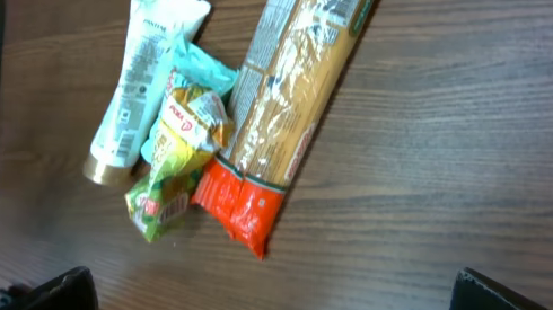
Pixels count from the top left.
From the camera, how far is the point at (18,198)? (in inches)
21.1 inches
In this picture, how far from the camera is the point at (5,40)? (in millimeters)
559 millimeters
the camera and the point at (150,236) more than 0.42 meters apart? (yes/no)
No
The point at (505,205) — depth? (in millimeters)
238 millimeters
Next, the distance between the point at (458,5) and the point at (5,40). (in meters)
0.633 meters
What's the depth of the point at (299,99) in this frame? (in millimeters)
279 millimeters
